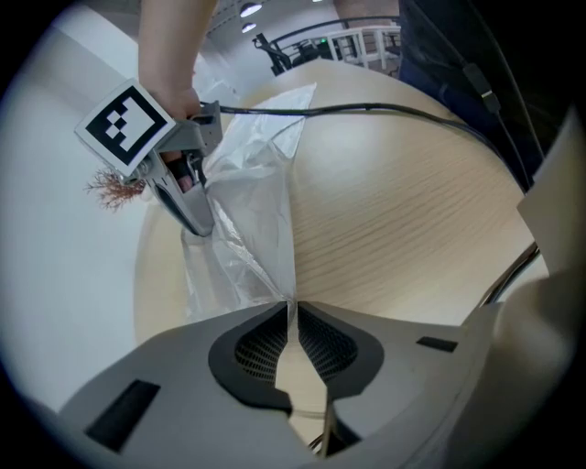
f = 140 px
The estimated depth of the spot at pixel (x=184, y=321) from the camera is 19.6 cm.
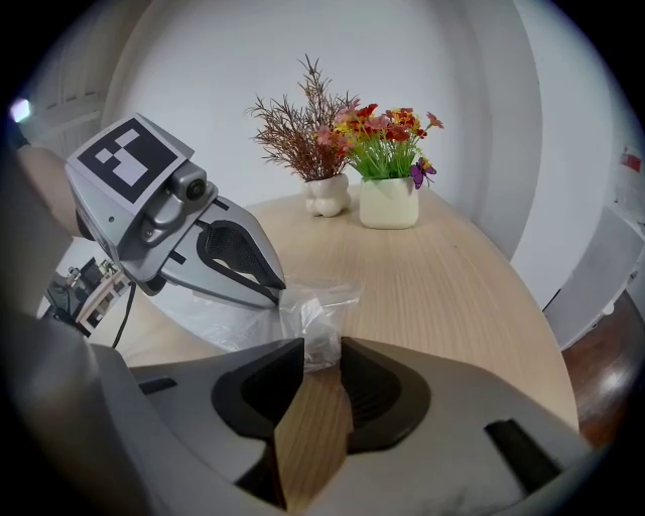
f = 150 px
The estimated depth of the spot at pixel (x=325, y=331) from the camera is 11.8 cm.
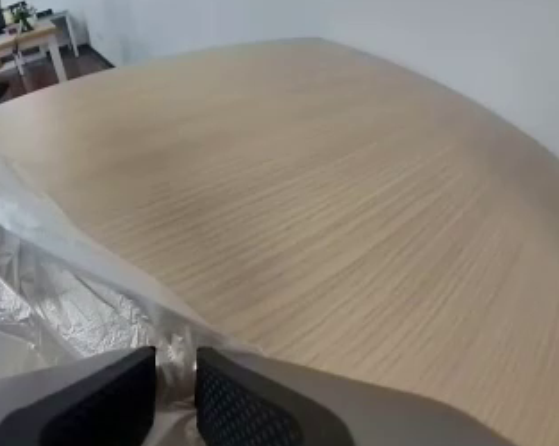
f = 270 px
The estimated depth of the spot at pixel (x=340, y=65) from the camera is 44.0 cm.
